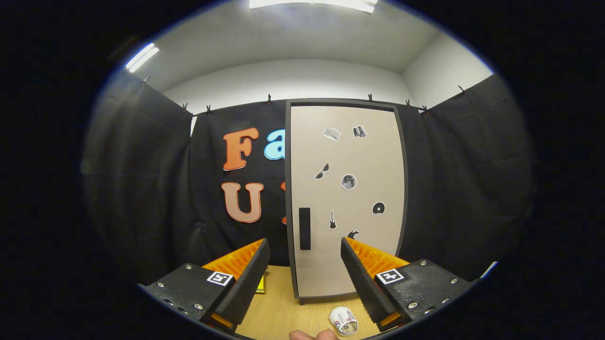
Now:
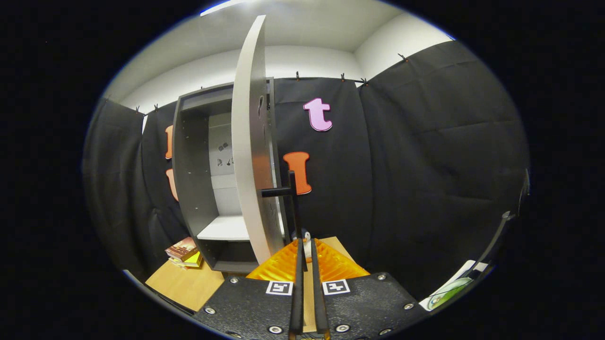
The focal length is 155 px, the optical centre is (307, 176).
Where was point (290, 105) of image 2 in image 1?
hidden
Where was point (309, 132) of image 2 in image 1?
hidden
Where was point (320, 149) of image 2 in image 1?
hidden
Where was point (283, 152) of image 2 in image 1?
hidden
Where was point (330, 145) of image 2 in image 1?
hidden
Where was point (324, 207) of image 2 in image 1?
hidden
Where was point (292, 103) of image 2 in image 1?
hidden
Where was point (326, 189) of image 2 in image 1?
hidden
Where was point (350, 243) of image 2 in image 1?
hidden
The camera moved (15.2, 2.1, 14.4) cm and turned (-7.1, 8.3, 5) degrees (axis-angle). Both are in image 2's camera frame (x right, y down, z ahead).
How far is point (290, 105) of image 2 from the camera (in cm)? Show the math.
In image 1: hidden, so can't triangulate
Depth by eye ≈ 49.6 cm
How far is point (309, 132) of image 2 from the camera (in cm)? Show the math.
In image 1: hidden, so can't triangulate
Depth by eye ≈ 52.2 cm
